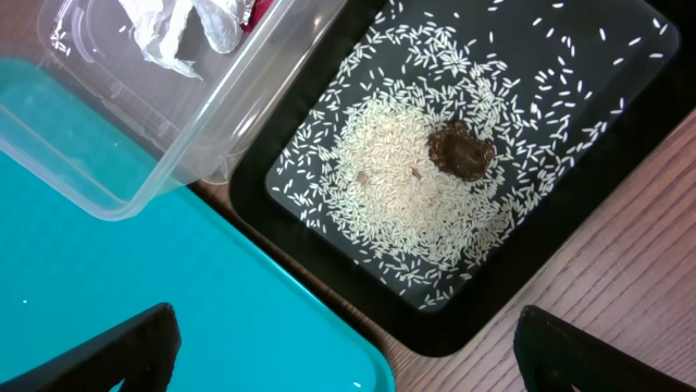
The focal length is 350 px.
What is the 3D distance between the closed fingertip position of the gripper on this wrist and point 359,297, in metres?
0.173

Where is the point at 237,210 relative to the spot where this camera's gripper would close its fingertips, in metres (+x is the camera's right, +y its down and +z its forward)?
(-0.073, -0.024, 0.145)

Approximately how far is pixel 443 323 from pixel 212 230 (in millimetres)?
191

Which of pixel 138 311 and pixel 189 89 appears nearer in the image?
pixel 189 89

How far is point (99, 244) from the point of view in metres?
0.292

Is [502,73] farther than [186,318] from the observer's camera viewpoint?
No

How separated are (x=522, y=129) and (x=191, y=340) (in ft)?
0.996

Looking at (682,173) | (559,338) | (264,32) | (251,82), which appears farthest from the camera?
(682,173)

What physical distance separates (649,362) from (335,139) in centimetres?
27.5

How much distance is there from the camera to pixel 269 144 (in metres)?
0.244

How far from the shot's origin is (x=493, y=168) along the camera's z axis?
0.240 m

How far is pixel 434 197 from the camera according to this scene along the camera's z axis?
0.817 ft

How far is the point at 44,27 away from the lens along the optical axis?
0.257 m

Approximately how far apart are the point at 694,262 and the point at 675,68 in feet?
0.425

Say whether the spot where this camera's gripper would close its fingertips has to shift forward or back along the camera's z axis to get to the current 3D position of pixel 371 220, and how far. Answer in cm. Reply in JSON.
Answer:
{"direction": "forward", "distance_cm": 16.5}

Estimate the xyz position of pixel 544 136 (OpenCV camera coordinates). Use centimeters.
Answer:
(13.2, -3.8, 23.2)

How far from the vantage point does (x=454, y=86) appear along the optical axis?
236 millimetres

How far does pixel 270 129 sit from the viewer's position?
0.233m

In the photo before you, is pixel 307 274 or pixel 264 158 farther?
pixel 307 274

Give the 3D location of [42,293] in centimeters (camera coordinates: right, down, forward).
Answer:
(-26.5, 8.7, 30.7)

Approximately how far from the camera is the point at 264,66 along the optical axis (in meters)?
0.199

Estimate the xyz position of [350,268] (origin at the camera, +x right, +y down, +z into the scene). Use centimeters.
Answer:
(0.4, 5.6, 26.7)

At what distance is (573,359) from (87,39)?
34.1 centimetres

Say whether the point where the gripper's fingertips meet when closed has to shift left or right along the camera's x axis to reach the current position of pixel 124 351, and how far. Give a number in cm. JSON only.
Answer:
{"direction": "left", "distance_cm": 4.6}

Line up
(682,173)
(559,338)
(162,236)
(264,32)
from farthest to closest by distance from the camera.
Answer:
(162,236), (682,173), (264,32), (559,338)

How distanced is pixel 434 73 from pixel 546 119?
0.260 ft

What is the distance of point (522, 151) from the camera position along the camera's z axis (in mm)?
236
